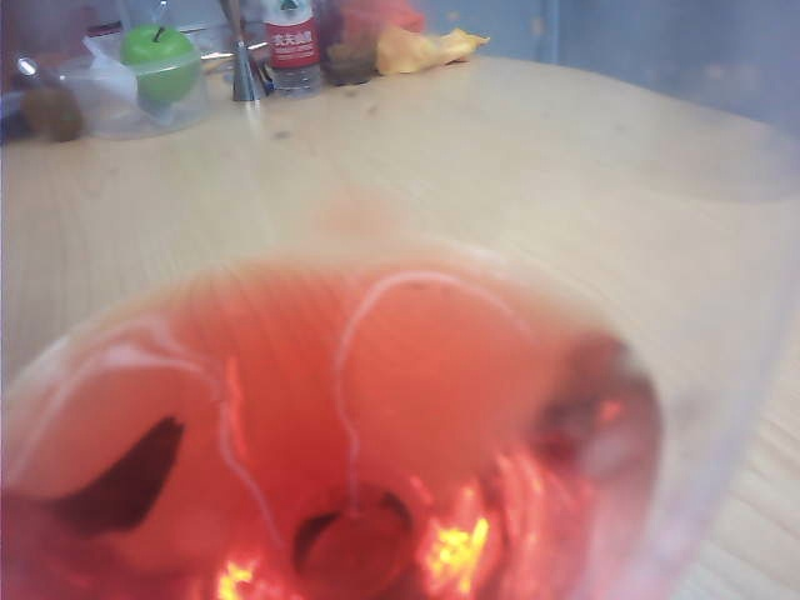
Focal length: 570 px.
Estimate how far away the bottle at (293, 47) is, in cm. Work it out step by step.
Actual size ≈ 6.1 cm
Edge pixels: (270, 49), (318, 45)
Apparent size = √((318 − 270)² + (49 − 45)²) = 48 px
Distance = focal length × actual size / apparent size = 570 × 6.1 / 48 = 72.4 cm
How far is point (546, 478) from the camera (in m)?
0.226
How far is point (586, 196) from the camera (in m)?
0.434
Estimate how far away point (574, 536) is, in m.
0.201
